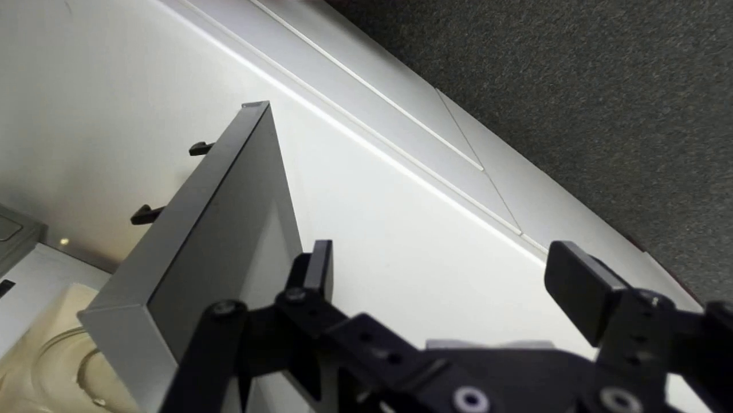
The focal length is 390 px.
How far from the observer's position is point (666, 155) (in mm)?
1390

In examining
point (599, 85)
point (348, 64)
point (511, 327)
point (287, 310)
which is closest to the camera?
point (287, 310)

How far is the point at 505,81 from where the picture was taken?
1250 mm

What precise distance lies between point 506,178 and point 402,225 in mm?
387

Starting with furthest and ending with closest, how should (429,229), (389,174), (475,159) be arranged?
(475,159)
(429,229)
(389,174)

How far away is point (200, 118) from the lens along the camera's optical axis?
368 millimetres

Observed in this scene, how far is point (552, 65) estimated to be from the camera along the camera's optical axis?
1.224m

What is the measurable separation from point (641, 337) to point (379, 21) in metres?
1.205

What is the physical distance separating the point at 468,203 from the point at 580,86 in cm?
106.7

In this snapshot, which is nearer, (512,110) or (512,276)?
(512,276)

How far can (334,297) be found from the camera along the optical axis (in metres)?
0.491

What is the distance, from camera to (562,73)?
4.065ft

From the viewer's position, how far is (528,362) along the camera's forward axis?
0.084 meters

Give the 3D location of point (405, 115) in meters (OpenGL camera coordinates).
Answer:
(0.069, 0.139, -0.605)

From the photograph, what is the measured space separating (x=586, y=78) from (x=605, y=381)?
1424 millimetres

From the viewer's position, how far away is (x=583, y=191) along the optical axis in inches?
57.76

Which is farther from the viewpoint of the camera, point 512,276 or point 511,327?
point 511,327

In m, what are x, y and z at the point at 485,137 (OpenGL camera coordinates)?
(0.321, 0.175, -1.003)

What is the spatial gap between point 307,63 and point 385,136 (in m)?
0.130

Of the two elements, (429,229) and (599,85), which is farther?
(599,85)

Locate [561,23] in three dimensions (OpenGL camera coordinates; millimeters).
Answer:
(595, 541, -1162)

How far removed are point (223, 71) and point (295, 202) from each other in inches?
5.70

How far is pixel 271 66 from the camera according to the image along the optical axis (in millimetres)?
371
